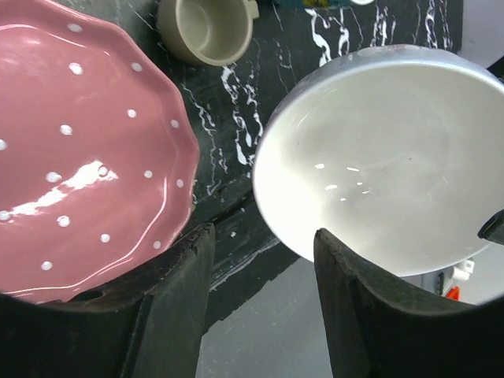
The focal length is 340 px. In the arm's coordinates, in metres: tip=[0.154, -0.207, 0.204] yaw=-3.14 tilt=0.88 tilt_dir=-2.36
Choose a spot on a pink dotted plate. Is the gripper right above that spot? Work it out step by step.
Pink dotted plate: pixel (71, 151)
Where the gripper would land: (140, 172)
Offset right in the picture ≈ -0.044 m
Offset up in the picture ≈ 0.021 m
Picture right, in the arm's axes = (cos(yaw), sin(yaw)) = (cos(-3.14), sin(-3.14)) = (-1.000, -0.002)
Picture up, in the arm's axes = (-sin(yaw), cos(yaw)) = (0.002, -1.000)
Move = offset right × picture right + offset up × picture up = -0.044 × (-1.000, -0.002) + 0.021 × (0.002, -1.000) = (0.044, -0.021) m
Goal = tip + move = (0.154, -0.207) + (0.044, -0.021) = (0.198, -0.228) m
Length of the move = √(0.044² + (-0.021)²) = 0.049 m
Lined up (within 0.02 m)? 0.049 ≥ 0.02, so no
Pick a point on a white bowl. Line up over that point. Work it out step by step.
White bowl: pixel (400, 151)
Where the gripper would land: (140, 172)
Offset right in the picture ≈ 0.075 m
Offset up in the picture ≈ 0.030 m
Picture right, in the arm's axes = (cos(yaw), sin(yaw)) = (cos(-3.14), sin(-3.14)) = (-1.000, -0.002)
Picture up, in the arm's axes = (-sin(yaw), cos(yaw)) = (0.002, -1.000)
Move = offset right × picture right + offset up × picture up = 0.075 × (-1.000, -0.002) + 0.030 × (0.002, -1.000) = (-0.075, -0.030) m
Goal = tip + move = (0.154, -0.207) + (-0.075, -0.030) = (0.079, -0.237) m
Length of the move = √((-0.075)² + (-0.030)²) = 0.081 m
Lined up to begin with (within 0.02 m)? 0.081 ≥ 0.02, so no
